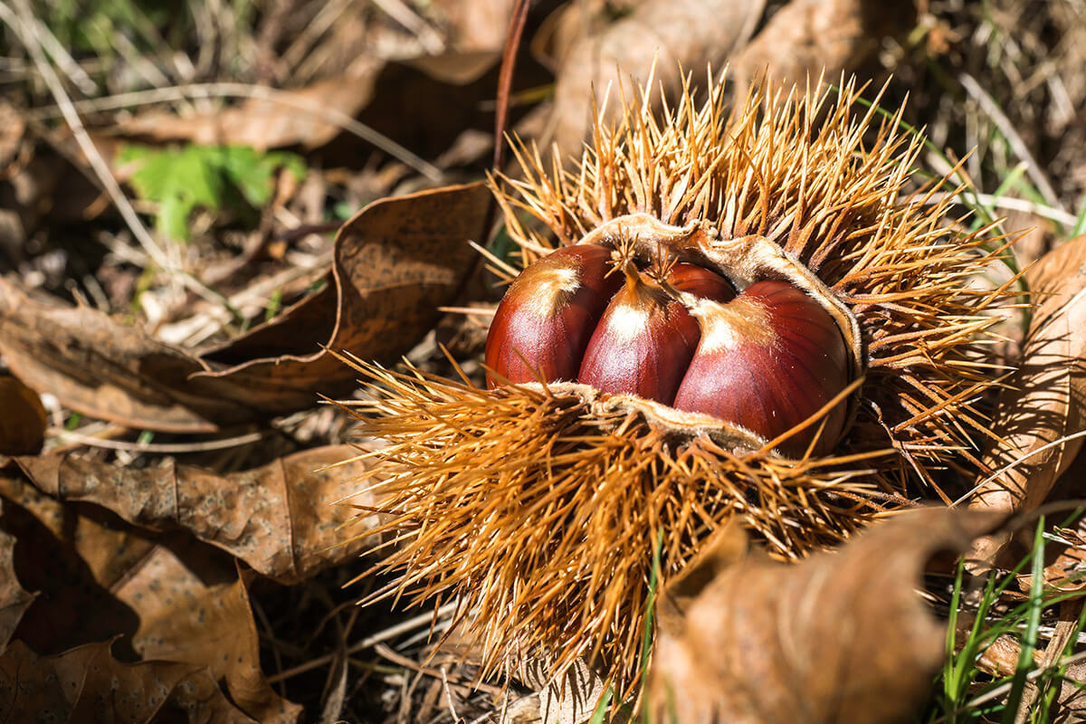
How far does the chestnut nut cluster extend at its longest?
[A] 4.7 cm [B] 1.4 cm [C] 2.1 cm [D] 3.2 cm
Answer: [A]
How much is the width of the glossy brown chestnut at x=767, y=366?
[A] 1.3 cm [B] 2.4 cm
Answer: [B]
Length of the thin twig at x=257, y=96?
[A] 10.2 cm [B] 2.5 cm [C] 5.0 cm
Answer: [A]
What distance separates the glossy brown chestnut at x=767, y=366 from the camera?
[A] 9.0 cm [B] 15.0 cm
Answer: [B]
